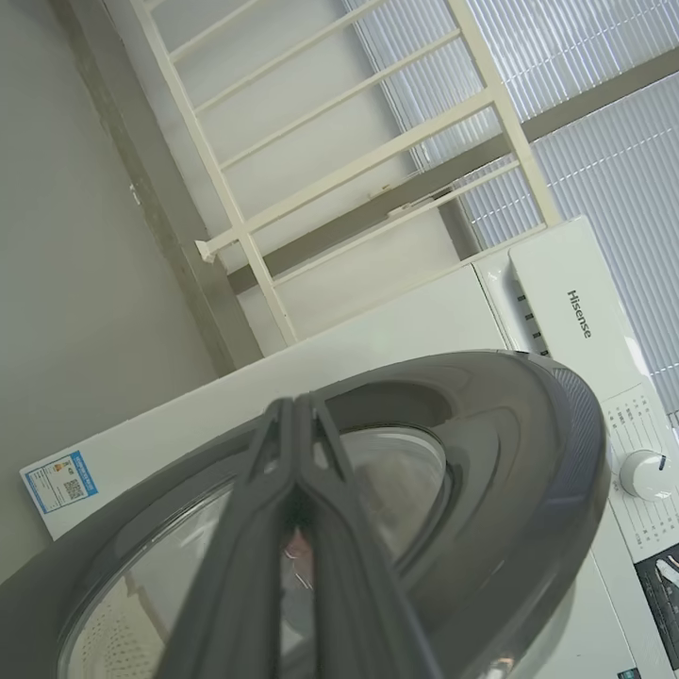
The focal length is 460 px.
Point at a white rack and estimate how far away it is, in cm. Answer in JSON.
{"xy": [491, 97], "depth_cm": 104.2}
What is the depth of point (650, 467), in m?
0.46
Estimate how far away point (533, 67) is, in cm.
113.5
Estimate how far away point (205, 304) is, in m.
1.28
